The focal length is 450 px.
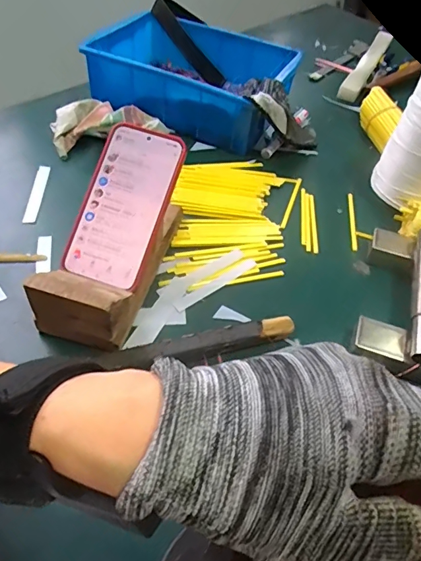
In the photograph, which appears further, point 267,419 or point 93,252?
point 93,252

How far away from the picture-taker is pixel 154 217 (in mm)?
440

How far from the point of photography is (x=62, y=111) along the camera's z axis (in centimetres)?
62.2

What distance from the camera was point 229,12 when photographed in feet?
6.132

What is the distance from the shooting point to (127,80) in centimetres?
66.1

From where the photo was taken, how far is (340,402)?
14.7cm

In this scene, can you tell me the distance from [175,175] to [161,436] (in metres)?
0.349

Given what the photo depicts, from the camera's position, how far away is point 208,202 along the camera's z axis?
0.558 meters

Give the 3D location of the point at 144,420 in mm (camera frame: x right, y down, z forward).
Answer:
(-22, 47, 152)

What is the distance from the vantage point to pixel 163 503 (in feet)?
0.472

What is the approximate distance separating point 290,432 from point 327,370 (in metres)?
0.029

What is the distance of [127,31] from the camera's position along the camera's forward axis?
740 millimetres

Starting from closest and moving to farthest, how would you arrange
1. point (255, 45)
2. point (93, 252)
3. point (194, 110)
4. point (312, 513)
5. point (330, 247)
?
1. point (312, 513)
2. point (93, 252)
3. point (330, 247)
4. point (194, 110)
5. point (255, 45)

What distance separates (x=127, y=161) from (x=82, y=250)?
3.95 inches

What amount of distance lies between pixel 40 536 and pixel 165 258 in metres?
0.283

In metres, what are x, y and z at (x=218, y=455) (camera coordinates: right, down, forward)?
(0.002, 0.055, 0.141)

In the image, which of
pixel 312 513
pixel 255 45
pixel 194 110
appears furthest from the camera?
pixel 255 45

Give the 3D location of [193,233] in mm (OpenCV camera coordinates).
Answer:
(-20, -56, 530)

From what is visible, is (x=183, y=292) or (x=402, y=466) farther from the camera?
(x=183, y=292)

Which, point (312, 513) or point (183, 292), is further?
point (183, 292)

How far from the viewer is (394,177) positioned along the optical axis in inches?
22.13

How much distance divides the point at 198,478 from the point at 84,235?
1.129 ft

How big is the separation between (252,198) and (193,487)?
46.7 cm
